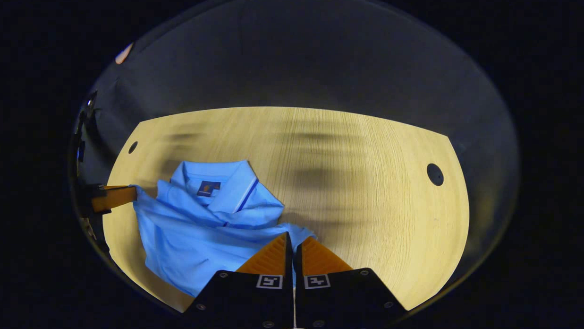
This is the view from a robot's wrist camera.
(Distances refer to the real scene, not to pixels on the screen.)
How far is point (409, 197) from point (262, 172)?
The distance is about 10.2 inches.
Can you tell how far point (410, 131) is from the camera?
Maybe 11.3 inches.
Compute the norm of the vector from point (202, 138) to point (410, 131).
I'd say 19.8 inches.
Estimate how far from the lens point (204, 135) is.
11.9 inches.
